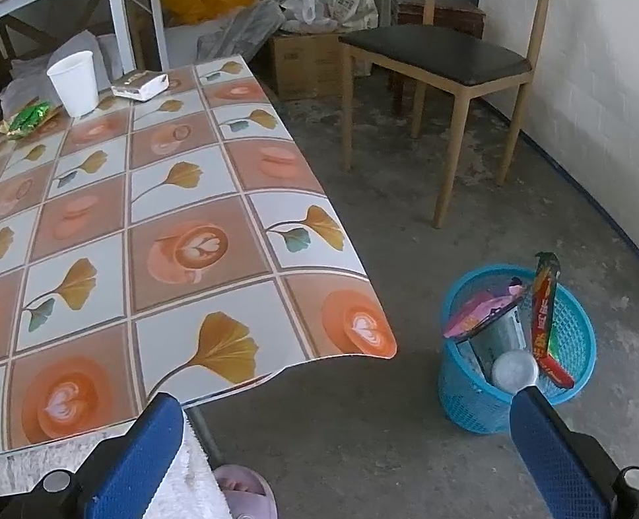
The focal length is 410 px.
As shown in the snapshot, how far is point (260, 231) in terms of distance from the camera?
0.29 meters

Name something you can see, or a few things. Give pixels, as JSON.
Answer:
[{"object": "blue plastic mesh basket", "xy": [464, 409]}]

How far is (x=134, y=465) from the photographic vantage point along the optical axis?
0.253ft

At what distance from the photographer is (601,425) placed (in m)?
0.60

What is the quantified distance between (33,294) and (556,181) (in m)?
1.39

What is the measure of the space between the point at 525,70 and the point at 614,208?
53.1 centimetres

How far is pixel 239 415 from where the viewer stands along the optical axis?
674 millimetres

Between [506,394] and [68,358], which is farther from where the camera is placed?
[506,394]

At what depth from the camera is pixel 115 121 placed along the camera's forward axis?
1.521ft

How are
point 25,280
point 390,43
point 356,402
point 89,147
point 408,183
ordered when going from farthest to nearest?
point 408,183 → point 390,43 → point 356,402 → point 89,147 → point 25,280

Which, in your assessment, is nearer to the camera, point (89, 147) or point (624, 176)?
point (89, 147)

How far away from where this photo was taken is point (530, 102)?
126.6 cm

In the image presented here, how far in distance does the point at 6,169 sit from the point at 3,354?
33.3 centimetres

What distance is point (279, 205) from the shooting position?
318 mm

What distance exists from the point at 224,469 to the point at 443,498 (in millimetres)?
362

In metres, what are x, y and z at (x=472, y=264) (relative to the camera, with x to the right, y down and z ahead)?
(0.360, 0.009, 0.913)

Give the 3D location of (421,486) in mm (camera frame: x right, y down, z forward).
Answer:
(163, 369, 570)

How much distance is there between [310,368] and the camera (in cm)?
74.1
